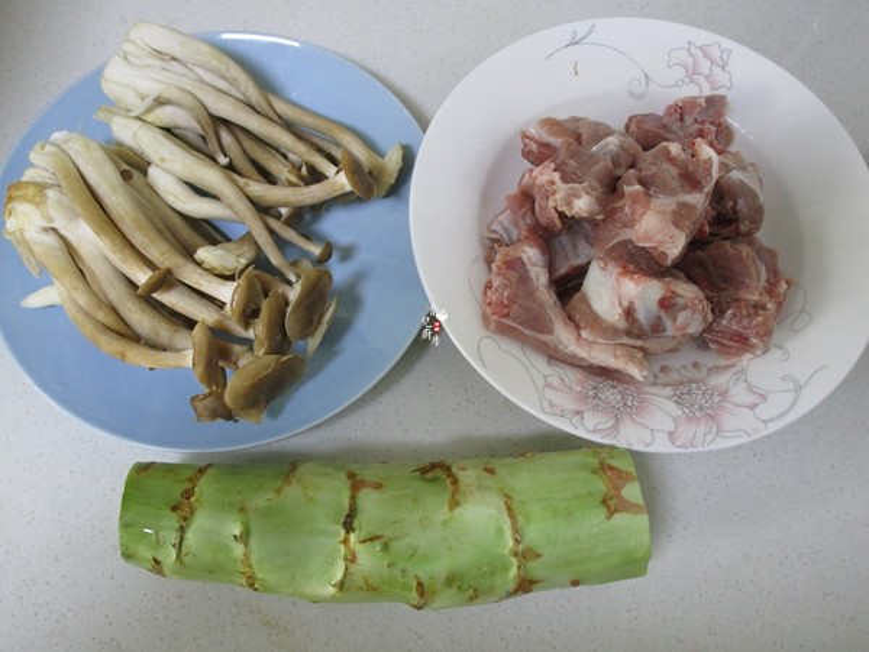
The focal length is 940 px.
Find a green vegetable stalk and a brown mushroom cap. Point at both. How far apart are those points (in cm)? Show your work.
Green vegetable stalk: at (393, 526), depth ≈ 41.0 cm
Brown mushroom cap: at (262, 384), depth ≈ 42.1 cm
Offset across the image ≈ 8.5 cm
Depth offset = 42.1 − 41.0 = 1.1 cm
Distance = √(offset across the image² + depth offset²) = √(8.5² + 1.1²) = 8.6 cm
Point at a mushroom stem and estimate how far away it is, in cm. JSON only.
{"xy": [123, 245], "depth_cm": 46.5}
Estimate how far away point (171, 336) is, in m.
0.463
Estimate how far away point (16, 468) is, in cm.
48.7
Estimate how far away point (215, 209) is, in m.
0.482
